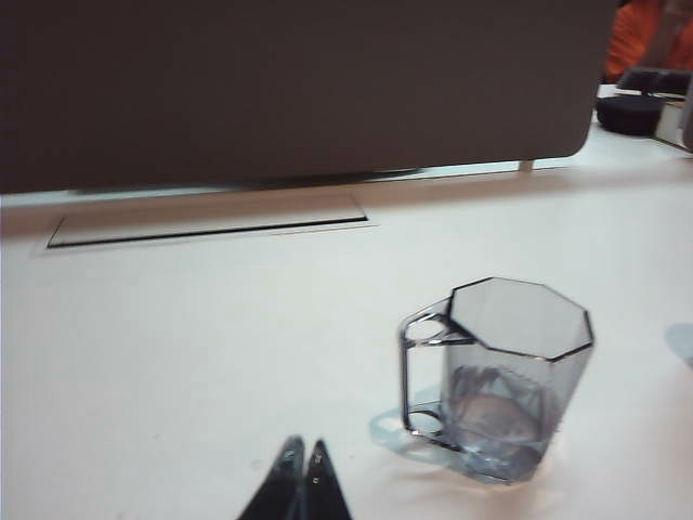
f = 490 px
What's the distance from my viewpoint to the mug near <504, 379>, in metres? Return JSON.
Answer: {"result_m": 0.259}
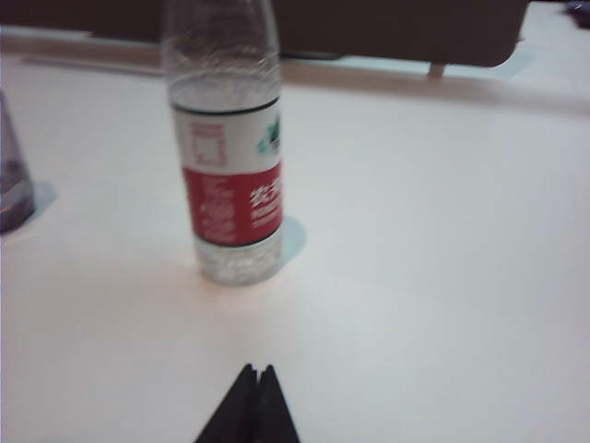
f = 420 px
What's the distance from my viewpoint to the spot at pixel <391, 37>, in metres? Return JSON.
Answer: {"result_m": 0.638}
